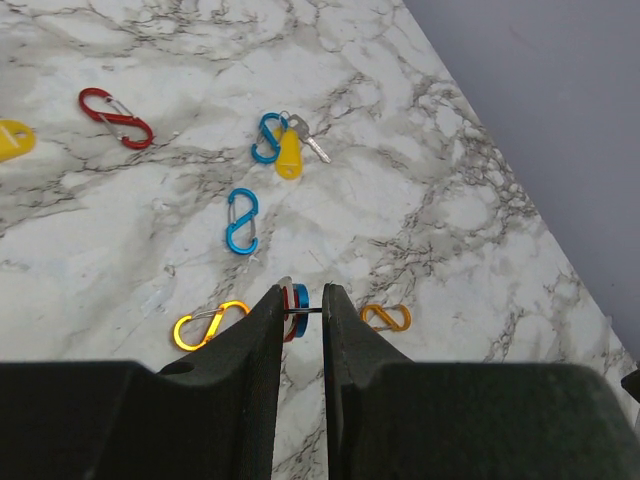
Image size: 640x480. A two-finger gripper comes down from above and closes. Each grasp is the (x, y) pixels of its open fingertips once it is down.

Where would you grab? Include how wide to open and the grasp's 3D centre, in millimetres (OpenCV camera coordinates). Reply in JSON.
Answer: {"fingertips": [[246, 124], [309, 152]], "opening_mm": 59, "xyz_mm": [-37, -89, 329]}

